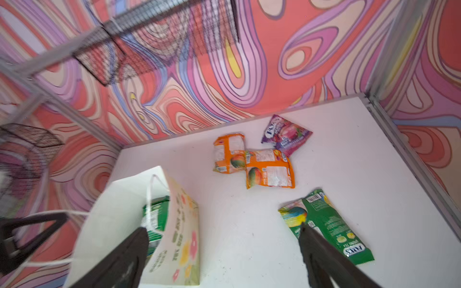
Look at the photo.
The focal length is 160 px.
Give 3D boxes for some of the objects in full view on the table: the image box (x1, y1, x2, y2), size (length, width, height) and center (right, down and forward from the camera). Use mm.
orange candy bag: [246, 149, 295, 189]; [140, 117, 43]; [126, 76, 535] mm
purple candy bag: [261, 114, 313, 156]; [135, 111, 44]; [190, -24, 584] mm
orange candy bag: [213, 133, 245, 174]; [138, 108, 50]; [1, 37, 605] mm

